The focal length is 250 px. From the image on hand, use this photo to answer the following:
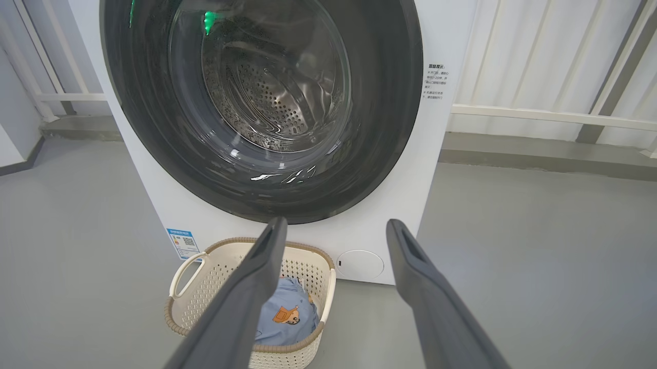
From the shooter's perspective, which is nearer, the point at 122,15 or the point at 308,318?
the point at 122,15

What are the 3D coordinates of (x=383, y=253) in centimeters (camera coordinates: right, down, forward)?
(11.7, 14.6, 52.4)

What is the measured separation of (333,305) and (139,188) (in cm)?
86.4

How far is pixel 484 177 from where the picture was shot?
1037 mm

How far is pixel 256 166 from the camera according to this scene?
0.471 meters

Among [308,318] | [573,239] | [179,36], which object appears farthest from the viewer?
[573,239]

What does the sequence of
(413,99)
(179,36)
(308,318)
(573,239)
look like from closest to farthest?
1. (413,99)
2. (179,36)
3. (308,318)
4. (573,239)

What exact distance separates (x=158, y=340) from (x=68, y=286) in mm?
317

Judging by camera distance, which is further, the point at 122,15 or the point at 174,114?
the point at 174,114

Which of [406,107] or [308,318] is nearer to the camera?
[406,107]

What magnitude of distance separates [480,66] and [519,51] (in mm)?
152

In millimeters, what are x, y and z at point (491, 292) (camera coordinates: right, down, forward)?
(380, 252, 578)

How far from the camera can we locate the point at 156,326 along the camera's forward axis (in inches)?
20.23

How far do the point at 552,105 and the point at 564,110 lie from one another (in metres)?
0.067

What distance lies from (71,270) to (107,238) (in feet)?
0.404

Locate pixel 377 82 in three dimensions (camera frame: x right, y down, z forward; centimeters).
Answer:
(6.6, -13.1, 33.0)

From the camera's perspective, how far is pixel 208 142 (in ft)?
1.484

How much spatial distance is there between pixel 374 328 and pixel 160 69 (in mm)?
601

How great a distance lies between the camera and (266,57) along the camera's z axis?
405 mm

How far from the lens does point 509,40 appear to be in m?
0.984

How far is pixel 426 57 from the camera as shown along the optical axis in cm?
32.8

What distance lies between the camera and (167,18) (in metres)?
0.351

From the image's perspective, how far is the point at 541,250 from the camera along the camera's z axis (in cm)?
68.6
